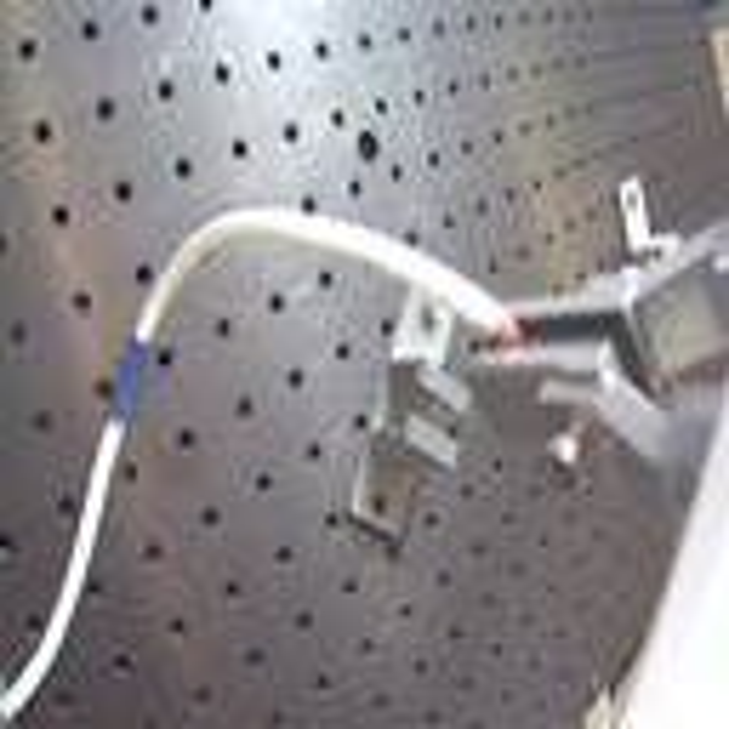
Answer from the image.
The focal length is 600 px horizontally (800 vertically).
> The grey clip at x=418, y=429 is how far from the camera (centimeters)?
~24.4 cm
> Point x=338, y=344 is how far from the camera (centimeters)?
~25.7 cm
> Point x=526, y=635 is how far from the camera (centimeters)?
~32.6 cm
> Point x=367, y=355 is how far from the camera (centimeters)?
~26.5 cm
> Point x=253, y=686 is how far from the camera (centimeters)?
~23.1 cm
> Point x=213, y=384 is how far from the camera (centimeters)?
~22.4 cm
